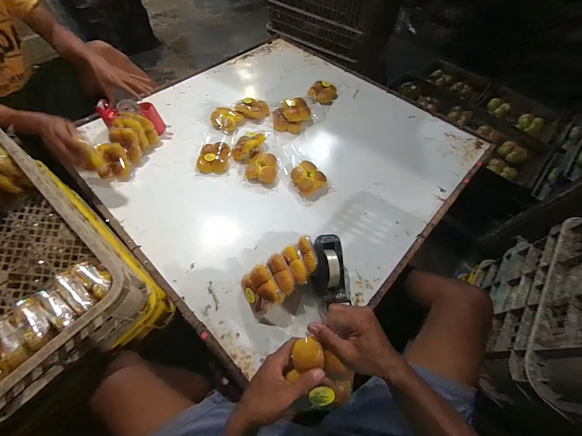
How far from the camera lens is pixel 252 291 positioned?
0.618 meters

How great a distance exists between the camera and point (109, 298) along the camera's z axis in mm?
413

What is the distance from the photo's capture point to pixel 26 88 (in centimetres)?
89.3

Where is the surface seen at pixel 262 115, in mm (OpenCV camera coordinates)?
(-116, -423, 1017)

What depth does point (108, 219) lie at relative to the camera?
751 mm

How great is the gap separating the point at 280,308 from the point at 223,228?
31.0 centimetres

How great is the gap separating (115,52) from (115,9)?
1013 millimetres

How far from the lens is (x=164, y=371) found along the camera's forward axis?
591 millimetres

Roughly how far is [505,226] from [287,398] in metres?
1.129

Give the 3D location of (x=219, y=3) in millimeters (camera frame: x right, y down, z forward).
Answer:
(-537, -1601, 1836)

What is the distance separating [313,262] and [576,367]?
0.441 m

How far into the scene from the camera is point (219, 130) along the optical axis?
95.4cm

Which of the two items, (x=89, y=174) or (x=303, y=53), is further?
(x=303, y=53)

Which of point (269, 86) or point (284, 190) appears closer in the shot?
point (284, 190)

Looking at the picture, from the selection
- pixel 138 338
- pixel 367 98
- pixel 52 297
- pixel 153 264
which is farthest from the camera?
pixel 367 98

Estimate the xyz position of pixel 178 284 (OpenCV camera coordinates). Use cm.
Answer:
(-30.6, 18.1, 67.1)

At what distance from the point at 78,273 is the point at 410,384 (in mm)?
576

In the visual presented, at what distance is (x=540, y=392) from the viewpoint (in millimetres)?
368

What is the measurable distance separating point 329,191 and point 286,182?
154 millimetres

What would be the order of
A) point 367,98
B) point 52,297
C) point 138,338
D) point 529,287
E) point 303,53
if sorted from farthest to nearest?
point 303,53, point 367,98, point 138,338, point 529,287, point 52,297

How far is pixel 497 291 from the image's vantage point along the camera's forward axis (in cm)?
59.2

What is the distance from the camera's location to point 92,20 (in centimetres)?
150.3
